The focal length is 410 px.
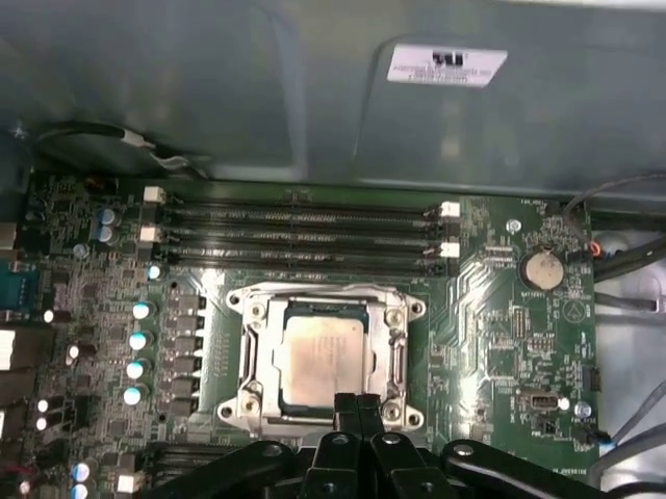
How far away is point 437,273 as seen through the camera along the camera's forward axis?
0.680 ft

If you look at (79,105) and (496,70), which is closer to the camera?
(496,70)

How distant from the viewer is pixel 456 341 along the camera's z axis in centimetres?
21.3

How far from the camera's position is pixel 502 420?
209 mm

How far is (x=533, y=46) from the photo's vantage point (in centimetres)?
10.4

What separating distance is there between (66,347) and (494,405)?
0.220m

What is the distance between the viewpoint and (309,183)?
222 mm

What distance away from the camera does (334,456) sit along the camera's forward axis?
10.0 centimetres

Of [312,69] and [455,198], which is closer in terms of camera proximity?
[312,69]

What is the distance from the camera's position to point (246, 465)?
10.2 centimetres

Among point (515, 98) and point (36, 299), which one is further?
point (36, 299)

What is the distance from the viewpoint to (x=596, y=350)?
0.751 ft

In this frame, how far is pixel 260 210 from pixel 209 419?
0.109 metres

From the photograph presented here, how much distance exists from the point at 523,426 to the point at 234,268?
0.555ft

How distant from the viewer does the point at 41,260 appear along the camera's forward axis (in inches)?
8.36

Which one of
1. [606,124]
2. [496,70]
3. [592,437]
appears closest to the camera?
[496,70]

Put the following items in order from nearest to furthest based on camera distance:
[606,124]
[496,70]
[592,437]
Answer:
[496,70] → [606,124] → [592,437]

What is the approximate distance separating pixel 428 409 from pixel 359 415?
9.0cm

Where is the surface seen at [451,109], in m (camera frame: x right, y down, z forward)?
(0.041, -0.049, 0.139)

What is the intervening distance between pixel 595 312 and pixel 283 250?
18.0 cm

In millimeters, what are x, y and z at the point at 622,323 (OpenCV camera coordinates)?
(166, 40, 232)

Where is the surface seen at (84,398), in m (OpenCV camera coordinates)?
(-0.122, 0.072, 0.204)

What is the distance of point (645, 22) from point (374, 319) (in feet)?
0.493
